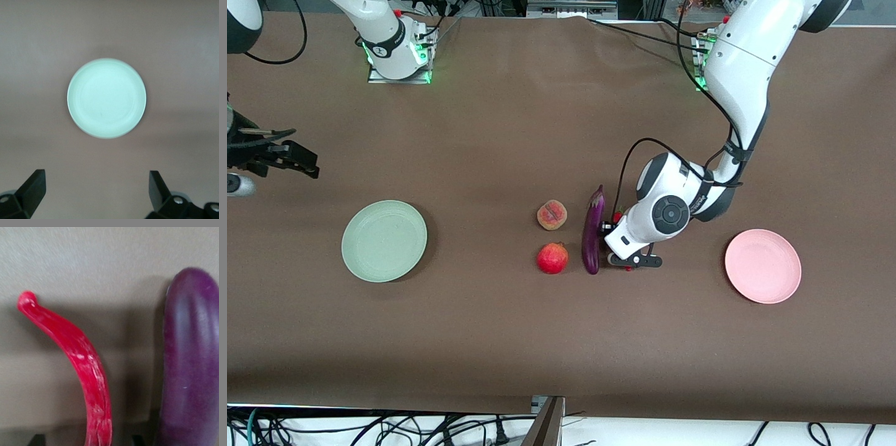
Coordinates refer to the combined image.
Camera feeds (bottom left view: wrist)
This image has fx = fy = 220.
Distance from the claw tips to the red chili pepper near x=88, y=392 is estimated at 0.050 meters.
